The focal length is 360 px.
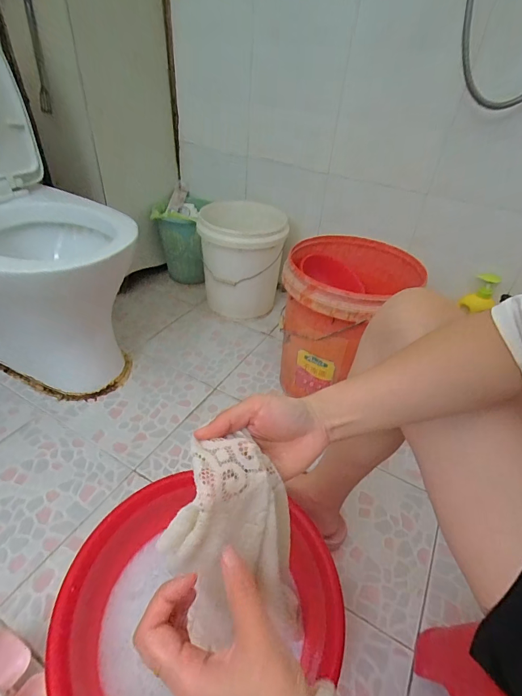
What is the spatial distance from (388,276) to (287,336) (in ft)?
0.987

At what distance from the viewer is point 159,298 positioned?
1235 mm

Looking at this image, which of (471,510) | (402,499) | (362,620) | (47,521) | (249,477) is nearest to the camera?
(249,477)

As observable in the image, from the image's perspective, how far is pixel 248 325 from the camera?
1.196m

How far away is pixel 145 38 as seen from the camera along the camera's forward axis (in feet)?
3.151

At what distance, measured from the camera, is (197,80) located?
101.2 cm

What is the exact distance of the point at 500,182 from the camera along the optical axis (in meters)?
0.891

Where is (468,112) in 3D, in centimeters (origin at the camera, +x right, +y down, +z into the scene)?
(47.8, -54.2, 82.9)

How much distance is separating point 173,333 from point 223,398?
1.030 feet

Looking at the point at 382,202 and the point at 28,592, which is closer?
the point at 28,592

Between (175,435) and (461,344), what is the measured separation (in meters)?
0.670

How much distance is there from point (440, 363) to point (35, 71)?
1122 mm

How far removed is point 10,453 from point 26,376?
0.770 ft

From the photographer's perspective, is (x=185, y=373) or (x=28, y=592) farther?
(x=185, y=373)

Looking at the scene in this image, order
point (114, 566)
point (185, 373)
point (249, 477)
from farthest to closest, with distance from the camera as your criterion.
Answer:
point (185, 373) > point (114, 566) > point (249, 477)

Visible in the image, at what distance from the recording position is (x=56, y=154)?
1029 millimetres

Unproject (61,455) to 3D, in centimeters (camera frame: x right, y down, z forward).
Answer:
(-42.9, 23.0, 77.4)

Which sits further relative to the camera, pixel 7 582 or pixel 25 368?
pixel 25 368

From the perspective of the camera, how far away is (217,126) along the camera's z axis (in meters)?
1.143

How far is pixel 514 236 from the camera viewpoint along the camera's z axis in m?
0.957

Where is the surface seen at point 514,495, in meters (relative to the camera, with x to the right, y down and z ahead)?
(0.253, 0.147, 0.358)

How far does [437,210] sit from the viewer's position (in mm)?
1019

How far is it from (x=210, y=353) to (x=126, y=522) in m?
0.608
